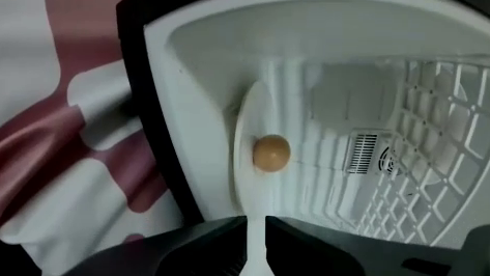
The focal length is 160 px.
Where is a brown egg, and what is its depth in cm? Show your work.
Position in the image: (271, 152)
Opposite edges: (271, 135), (271, 172)
Span in pixels = 172 - 135 = 37 px
True span ≈ 3.7 cm
Depth = focal length · true span / span in pixels = 160 · 3.7 / 37 = 16.0 cm
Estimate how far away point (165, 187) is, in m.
0.12
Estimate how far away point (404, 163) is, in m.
0.17
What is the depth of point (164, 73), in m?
0.06
